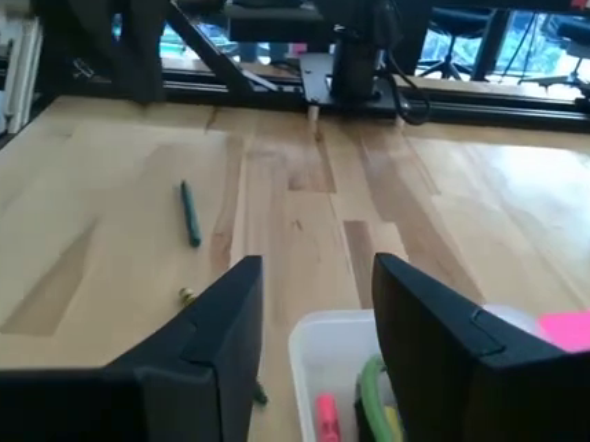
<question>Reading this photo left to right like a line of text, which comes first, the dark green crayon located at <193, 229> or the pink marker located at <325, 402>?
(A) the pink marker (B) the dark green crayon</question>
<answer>B</answer>
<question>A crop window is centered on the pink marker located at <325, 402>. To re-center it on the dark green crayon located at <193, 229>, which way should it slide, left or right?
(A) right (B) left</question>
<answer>B</answer>
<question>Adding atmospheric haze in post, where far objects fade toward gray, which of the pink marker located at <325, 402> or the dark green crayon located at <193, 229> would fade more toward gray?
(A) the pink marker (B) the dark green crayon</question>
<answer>B</answer>
